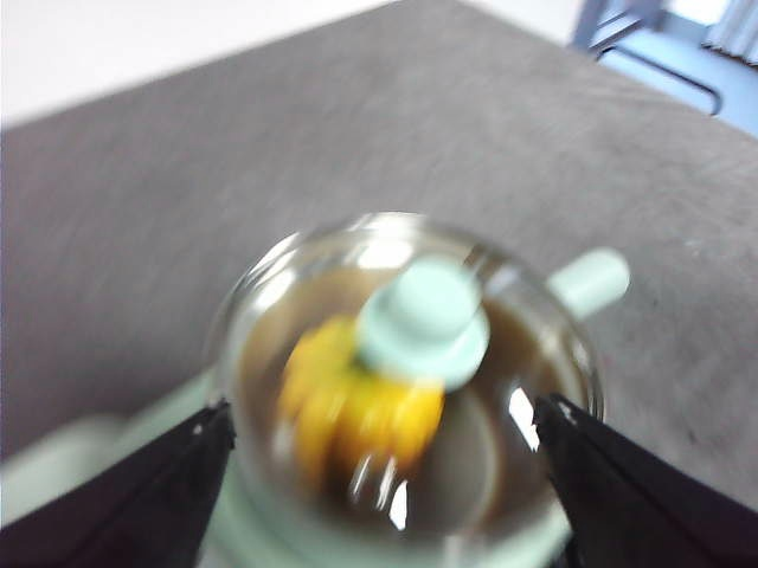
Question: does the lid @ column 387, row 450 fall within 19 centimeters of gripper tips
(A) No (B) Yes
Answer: (B) Yes

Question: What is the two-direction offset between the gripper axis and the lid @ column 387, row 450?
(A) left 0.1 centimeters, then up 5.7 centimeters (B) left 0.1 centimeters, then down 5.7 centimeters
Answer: (B) left 0.1 centimeters, then down 5.7 centimeters

